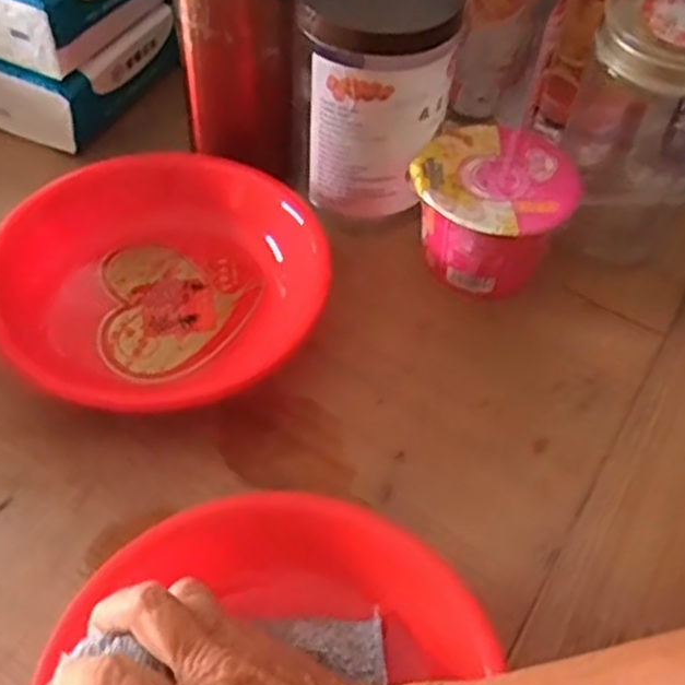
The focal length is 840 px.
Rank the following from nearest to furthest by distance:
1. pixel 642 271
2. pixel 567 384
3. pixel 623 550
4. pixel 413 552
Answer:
pixel 413 552
pixel 623 550
pixel 567 384
pixel 642 271

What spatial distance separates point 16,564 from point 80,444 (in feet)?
0.229

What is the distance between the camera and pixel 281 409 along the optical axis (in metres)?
0.473

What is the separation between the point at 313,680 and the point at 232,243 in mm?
279

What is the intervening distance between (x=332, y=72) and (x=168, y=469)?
23.7cm

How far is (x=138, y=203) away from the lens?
19.66 inches

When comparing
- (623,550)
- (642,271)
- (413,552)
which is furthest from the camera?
(642,271)

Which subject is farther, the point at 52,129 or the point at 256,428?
the point at 52,129

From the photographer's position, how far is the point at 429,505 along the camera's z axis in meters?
0.438

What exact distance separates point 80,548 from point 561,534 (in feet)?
0.791

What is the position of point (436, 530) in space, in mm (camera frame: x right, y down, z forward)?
(48, 95, 431)

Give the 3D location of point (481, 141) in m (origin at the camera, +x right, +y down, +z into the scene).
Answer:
(0.086, -0.124, 0.519)

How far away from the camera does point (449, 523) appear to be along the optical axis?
1.418 feet

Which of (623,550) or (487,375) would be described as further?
(487,375)

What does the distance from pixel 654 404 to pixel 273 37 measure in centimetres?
31.3

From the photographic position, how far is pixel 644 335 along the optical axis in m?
0.519

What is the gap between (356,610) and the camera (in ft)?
1.294

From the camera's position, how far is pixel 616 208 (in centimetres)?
56.7

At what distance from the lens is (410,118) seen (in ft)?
1.619

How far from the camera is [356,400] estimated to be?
48.0cm

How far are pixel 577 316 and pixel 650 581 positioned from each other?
16.8cm

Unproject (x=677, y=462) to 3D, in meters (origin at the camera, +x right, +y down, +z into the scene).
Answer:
(0.184, 0.066, 0.467)

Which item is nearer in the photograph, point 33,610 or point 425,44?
point 33,610
